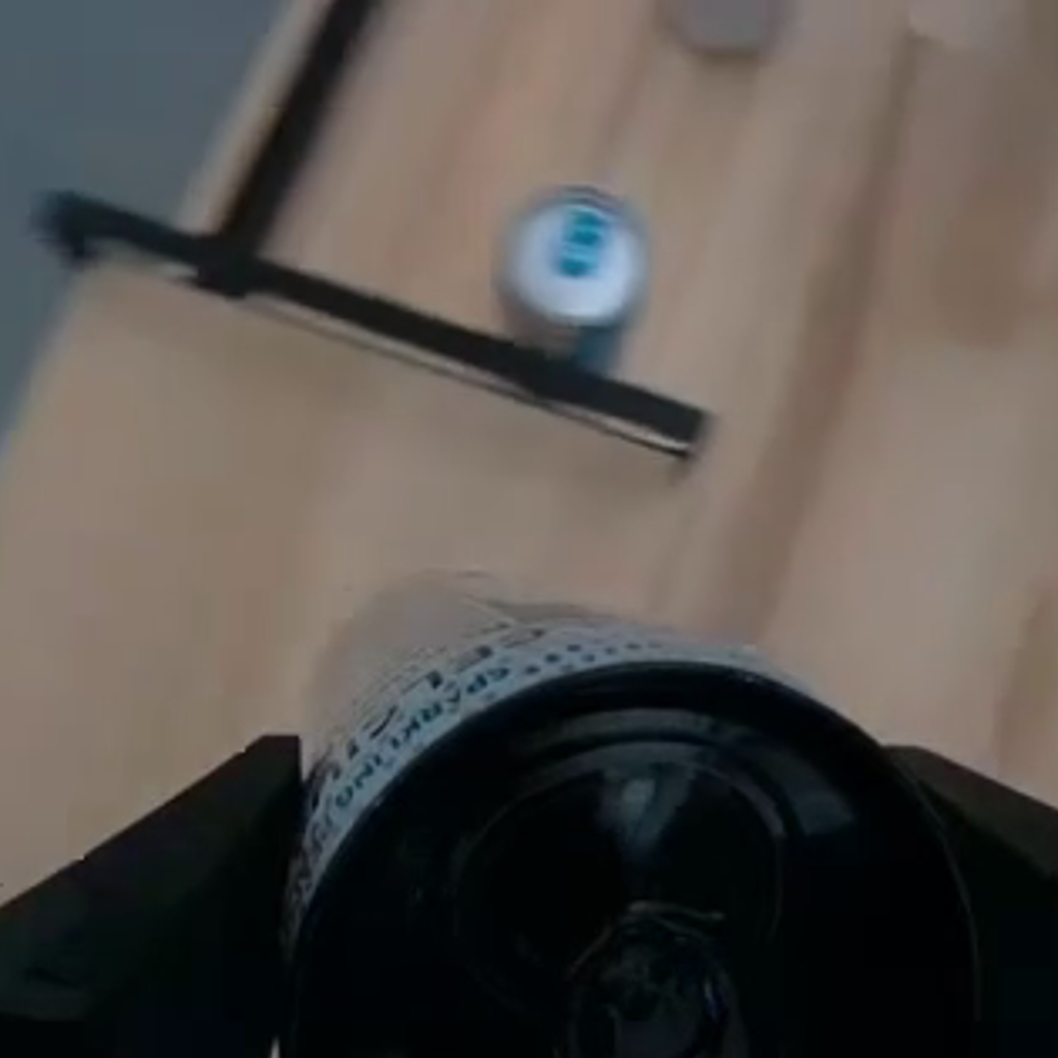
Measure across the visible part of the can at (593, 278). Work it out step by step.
Real size ≈ 5.0 cm
Opposite edges: (505, 242), (642, 299)
Size in pixels = √((642 − 505)² + (299 − 242)²) = 148 px
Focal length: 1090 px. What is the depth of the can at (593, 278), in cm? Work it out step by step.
Distance = focal length × real size / size in pixels = 1090 × 5.0 / 148 = 36.8 cm
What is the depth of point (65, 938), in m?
0.064
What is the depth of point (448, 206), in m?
0.514
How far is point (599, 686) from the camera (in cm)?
8.2
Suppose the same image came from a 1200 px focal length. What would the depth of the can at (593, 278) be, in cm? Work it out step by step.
Distance = focal length × real size / size in pixels = 1200 × 5.0 / 148 = 40.5 cm
